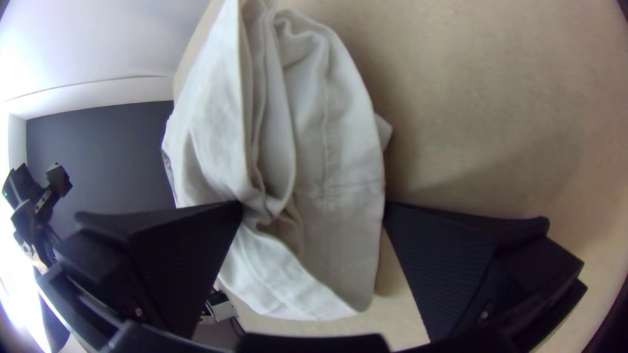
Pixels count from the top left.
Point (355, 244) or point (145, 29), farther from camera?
Point (145, 29)

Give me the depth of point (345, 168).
3.4 inches

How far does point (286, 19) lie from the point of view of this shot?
3.3 inches

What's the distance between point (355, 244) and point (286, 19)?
4.1 inches

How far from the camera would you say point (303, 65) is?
3.3 inches

